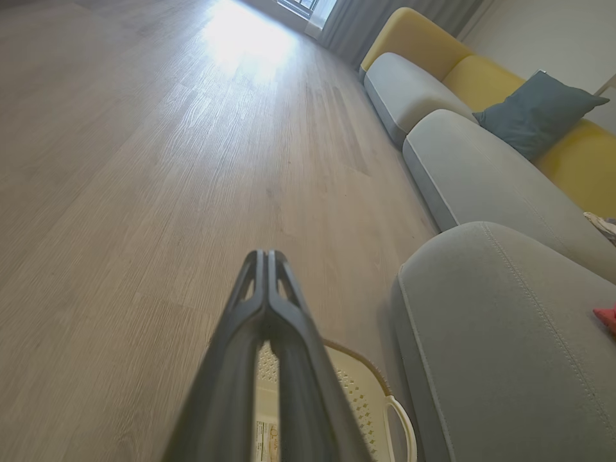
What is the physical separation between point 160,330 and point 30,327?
183 mm

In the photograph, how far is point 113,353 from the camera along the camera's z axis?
447 mm

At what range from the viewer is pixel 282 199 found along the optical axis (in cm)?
95.7

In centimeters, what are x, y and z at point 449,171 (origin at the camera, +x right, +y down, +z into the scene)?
(59.8, -25.4, 140.3)

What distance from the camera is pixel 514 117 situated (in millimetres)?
1724

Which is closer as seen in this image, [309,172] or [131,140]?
[131,140]

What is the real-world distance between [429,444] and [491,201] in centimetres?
87.3

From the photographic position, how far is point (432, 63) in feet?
8.52

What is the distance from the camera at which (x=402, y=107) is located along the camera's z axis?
1.89 meters

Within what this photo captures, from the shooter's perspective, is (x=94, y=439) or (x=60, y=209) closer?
(x=94, y=439)

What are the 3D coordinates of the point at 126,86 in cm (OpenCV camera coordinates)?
(-58.3, -46.8, 94.1)

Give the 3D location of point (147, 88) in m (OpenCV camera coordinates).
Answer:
(-0.541, -0.482, 0.994)

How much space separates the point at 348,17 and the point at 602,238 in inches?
115.39

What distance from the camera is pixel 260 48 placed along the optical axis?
200.6cm

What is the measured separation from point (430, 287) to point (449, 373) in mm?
174

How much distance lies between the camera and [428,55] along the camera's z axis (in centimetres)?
256.8

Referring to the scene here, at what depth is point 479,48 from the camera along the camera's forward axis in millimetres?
2913

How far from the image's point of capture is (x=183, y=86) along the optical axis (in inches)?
44.36

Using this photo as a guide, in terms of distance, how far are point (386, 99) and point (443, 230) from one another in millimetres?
1179

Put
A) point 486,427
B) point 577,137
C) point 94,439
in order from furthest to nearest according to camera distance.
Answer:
point 577,137
point 486,427
point 94,439

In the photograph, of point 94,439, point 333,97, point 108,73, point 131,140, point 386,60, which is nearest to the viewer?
point 94,439

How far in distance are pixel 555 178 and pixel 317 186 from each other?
1.21m

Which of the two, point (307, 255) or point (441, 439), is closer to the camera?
point (441, 439)
